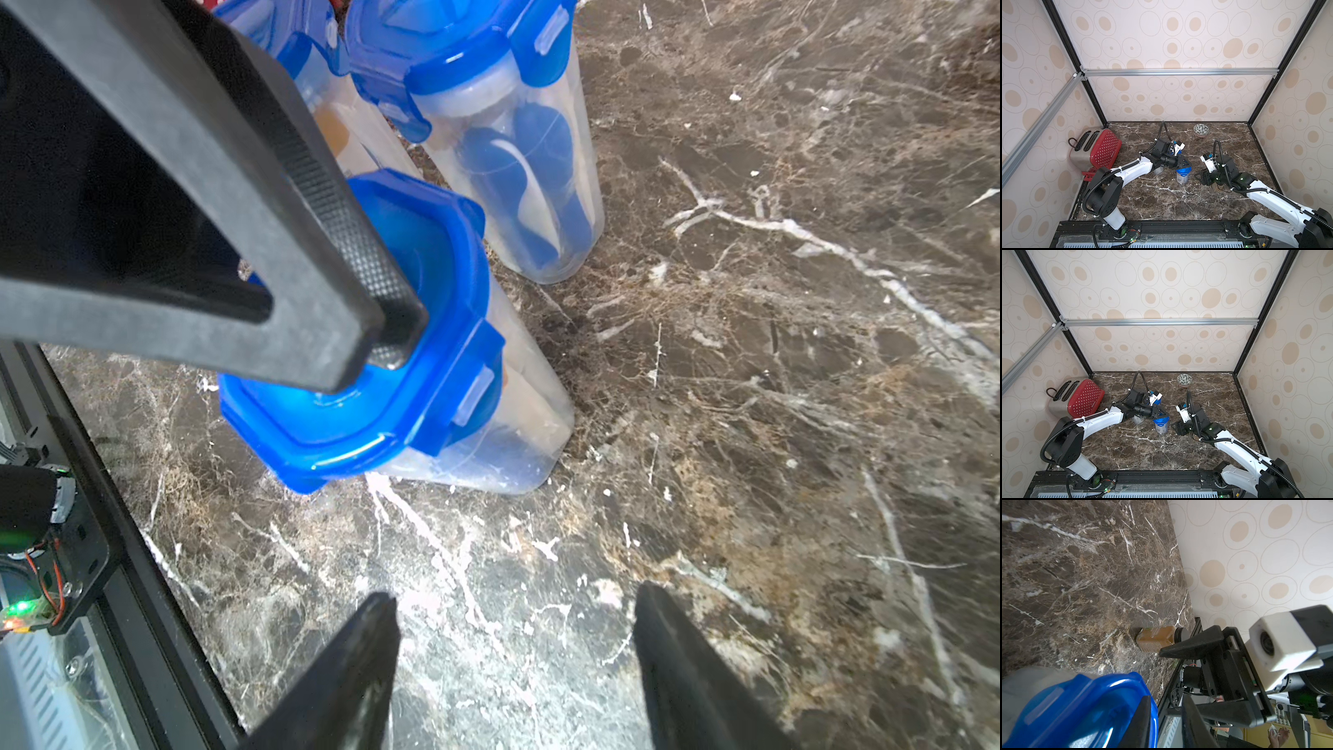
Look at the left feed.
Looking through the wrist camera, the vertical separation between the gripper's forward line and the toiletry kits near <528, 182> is 7.5 cm up.
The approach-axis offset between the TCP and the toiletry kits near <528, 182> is 14.2 cm.
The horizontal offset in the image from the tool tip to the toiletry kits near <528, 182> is 0.4 cm to the right.
